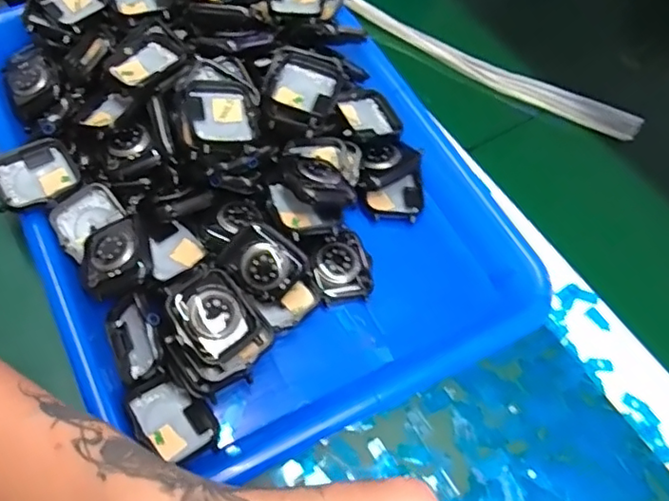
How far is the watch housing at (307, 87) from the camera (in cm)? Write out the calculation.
Opposite edges: (261, 85), (342, 85)
Real size ≈ 4.7 cm
Apparent size = 342 − 261 = 81 px
Focal length ≈ 580 px
Depth = focal length × real size ÷ apparent size = 580 × 4.7 ÷ 81 = 33.7 cm
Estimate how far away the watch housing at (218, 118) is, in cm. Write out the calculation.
Opposite edges: (177, 118), (257, 118)
Real size ≈ 4.4 cm
Apparent size = 257 − 177 = 80 px
Depth = focal length × real size ÷ apparent size = 580 × 4.4 ÷ 80 = 31.9 cm
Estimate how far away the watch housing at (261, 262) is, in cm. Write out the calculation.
Opposite edges: (234, 237), (292, 287)
Real size ≈ 4.0 cm
Apparent size = √((292 − 234)² + (287 − 237)²) = 77 px
Depth = focal length × real size ÷ apparent size = 580 × 4.0 ÷ 77 = 30.1 cm
